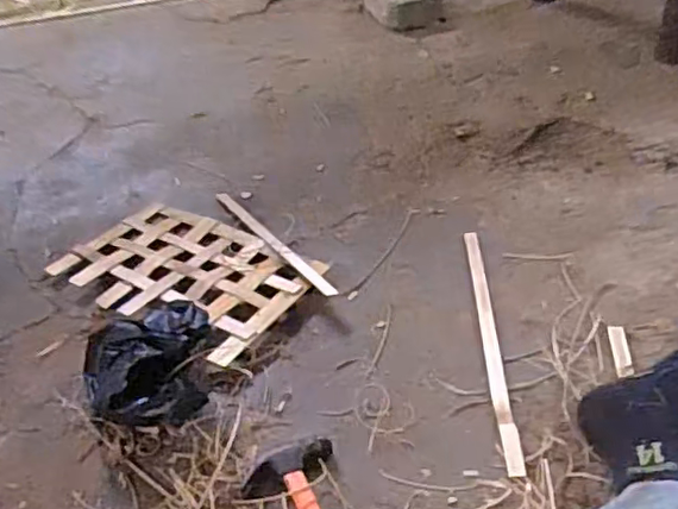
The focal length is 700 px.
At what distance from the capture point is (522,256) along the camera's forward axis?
1018 millimetres

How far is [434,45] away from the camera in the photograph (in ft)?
5.174

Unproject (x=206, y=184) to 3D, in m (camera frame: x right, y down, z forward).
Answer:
(-0.226, -0.118, 1.199)

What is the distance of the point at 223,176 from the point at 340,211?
0.776 feet

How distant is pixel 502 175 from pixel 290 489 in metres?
0.672

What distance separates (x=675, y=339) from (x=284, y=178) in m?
0.651

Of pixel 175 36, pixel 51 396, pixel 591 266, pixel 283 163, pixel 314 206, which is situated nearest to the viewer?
pixel 51 396

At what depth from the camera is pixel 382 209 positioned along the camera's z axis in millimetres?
1124

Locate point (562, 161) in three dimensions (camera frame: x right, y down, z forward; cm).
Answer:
(38.5, -16.1, 121.8)

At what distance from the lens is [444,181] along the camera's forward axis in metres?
1.183

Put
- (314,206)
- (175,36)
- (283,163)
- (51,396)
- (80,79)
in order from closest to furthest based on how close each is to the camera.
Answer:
(51,396) < (314,206) < (283,163) < (80,79) < (175,36)

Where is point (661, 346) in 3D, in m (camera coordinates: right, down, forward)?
(0.402, 0.115, 0.877)

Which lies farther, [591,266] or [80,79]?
[80,79]

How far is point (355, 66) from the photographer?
153.4 centimetres

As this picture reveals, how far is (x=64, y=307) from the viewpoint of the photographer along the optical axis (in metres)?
0.966

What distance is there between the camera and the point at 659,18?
4.882 feet

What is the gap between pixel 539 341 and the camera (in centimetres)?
88.6

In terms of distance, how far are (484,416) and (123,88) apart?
1032 mm

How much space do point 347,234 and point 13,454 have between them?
1.749 ft

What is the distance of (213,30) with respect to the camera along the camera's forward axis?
163.8 centimetres

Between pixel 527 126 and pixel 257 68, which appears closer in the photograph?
pixel 527 126

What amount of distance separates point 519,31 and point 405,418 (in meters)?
1.090
